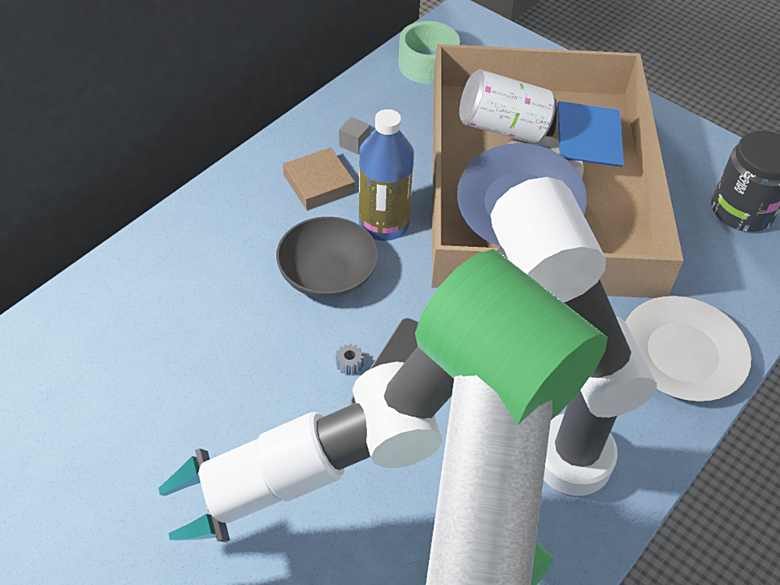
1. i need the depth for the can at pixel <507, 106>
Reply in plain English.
The camera is 1.22 m from the can at pixel <507, 106>.
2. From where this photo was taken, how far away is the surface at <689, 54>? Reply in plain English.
I'd say 2.65 m.
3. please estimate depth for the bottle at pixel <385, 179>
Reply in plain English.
Estimated at 1.15 m.
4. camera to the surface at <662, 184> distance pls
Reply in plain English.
1.21 m.
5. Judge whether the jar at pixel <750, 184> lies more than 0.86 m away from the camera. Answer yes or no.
yes
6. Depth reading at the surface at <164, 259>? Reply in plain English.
About 1.20 m from the camera.
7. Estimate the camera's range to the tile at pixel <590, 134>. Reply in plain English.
1.28 m or so.
